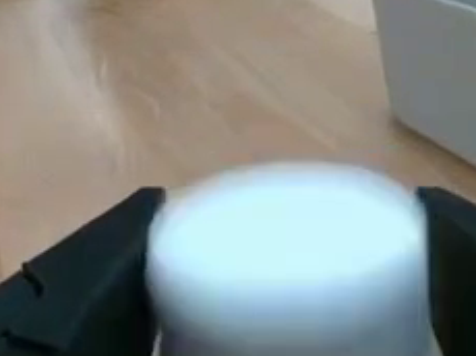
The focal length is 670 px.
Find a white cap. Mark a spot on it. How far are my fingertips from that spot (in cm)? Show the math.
Where the fingertips would meet: at (287, 212), depth ≈ 10.9 cm
White cap: at (286, 265), depth ≈ 7.9 cm
Ahead = object depth − fingertip depth = 7.9 − 10.9 = -3.0 cm
Right of the fingertips ≈ -0.3 cm
Down from the fingertips ≈ 0.1 cm
Straight-line distance = √(ahead² + right² + down²) = √((-3.0)² + (-0.3)² + 0.1²) = 3.0 cm
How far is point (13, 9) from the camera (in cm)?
46.3
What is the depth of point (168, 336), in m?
0.082
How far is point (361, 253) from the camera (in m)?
0.080
